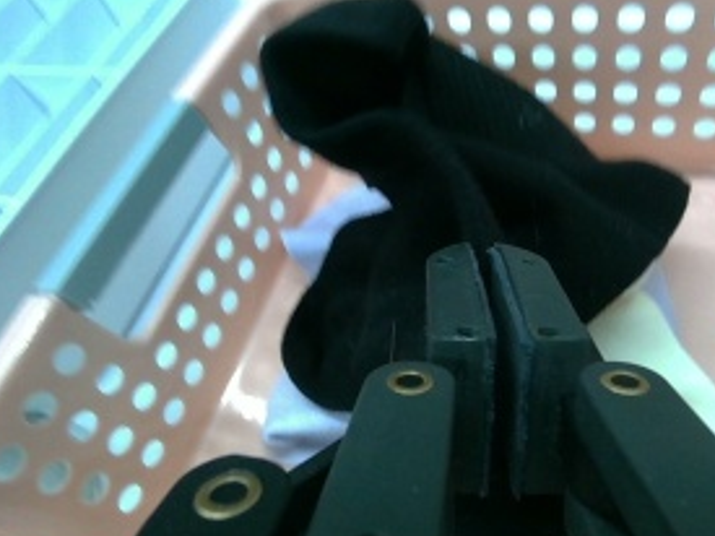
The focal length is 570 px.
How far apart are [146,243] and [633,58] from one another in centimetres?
17.8

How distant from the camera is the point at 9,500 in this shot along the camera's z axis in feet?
0.538

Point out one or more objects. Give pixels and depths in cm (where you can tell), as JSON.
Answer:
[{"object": "black sock", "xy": [469, 188]}, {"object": "pale cloth", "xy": [318, 238], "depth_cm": 23.1}]

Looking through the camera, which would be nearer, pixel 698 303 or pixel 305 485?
pixel 305 485

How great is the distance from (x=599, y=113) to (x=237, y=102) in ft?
0.458

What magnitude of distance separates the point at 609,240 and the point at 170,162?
0.144 metres

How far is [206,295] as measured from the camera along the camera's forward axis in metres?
0.218

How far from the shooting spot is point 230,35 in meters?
0.218

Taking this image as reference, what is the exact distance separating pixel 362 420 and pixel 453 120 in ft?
0.444

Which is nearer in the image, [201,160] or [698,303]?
[698,303]

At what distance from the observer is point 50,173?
8.58 inches

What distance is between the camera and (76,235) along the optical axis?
0.183 meters

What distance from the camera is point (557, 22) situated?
18.5 cm

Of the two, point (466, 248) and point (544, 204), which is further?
point (544, 204)

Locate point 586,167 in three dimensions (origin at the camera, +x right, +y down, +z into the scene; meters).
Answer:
(0.072, -0.031, 0.168)

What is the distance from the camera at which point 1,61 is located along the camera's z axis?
14.94 inches

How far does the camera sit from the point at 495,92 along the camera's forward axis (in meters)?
0.182

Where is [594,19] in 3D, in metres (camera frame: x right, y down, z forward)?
(0.079, -0.083, 0.178)
